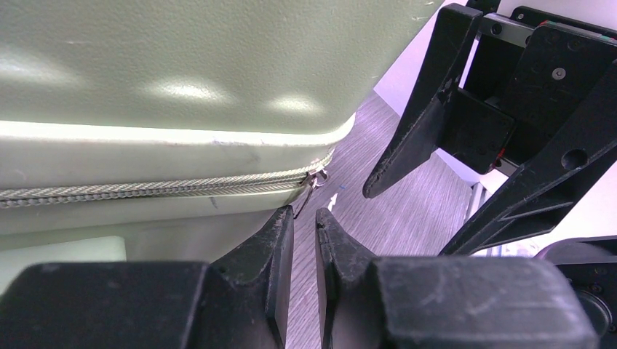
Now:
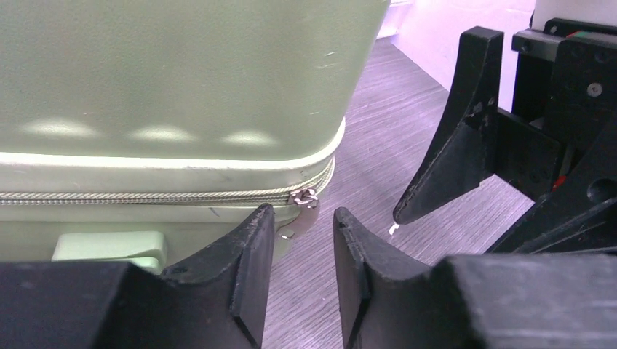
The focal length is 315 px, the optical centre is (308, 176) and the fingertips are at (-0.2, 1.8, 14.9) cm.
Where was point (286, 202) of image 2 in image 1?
[300, 184]
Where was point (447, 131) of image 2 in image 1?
[419, 106]
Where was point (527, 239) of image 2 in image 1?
[510, 204]
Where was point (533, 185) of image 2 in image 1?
[479, 157]
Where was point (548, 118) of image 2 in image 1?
[506, 97]
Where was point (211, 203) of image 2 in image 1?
[218, 192]
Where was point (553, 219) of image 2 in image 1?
[531, 185]
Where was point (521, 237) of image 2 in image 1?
[504, 202]
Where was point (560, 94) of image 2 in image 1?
[524, 76]
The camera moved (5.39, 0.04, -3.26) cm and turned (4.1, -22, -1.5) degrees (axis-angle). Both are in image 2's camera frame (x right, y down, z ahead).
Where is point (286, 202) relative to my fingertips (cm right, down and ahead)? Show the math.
Same point in image 1: (300, 184)
Lens distortion: small
Without the rotation = (300, 184) rotated by (-4.1, 22, 1.5) degrees = (426, 210)
Shift in x = 426 - 286 = 140 px
Pixels from centre = 426 - 308 = 118 px
Depth = (focal length * move right - pixels from centre * move ahead) / shift = (315 * 5.39 - 118 * (-3.26)) / 140 = (1697.85 - (-384.68)) / 140 = 2082.53 / 140 = 14.9 cm
Right of the camera = (x - centre x) * depth / focal length = (286 - 308) * 14.9 / 315 = -1.0 cm
Down from the camera = (y - centre y) * depth / focal length = (202 - 176) * 14.9 / 315 = 1.2 cm
From the fingertips = (right, down, depth) - fingertips = (-1.0, 1.2, 14.9) - (-0.2, 1.8, 14.9) = (-0.8, -0.6, 0.0) cm
Between the fingers? yes
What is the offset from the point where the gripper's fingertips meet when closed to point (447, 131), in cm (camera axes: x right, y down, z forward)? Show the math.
Same point in image 1: (419, 106)
Lens distortion: small
Without the rotation = (419, 106) rotated by (-4.1, 22, 1.5) degrees = (585, 120)
Shift in x = 585 - 447 = 138 px
Pixels from centre = 585 - 308 = 277 px
Depth = (focal length * move right - pixels from centre * move ahead) / shift = (315 * 5.39 - 277 * (-3.26)) / 138 = (1697.85 - (-903.02)) / 138 = 2600.87 / 138 = 18.8 cm
Right of the camera = (x - centre x) * depth / focal length = (447 - 308) * 18.8 / 315 = 8.3 cm
Down from the camera = (y - centre y) * depth / focal length = (131 - 176) * 18.8 / 315 = -2.7 cm
From the fingertips = (right, down, depth) - fingertips = (8.3, -2.7, 18.8) - (-0.2, 1.8, 14.9) = (8.5, -4.5, 3.9) cm
Between the fingers? no
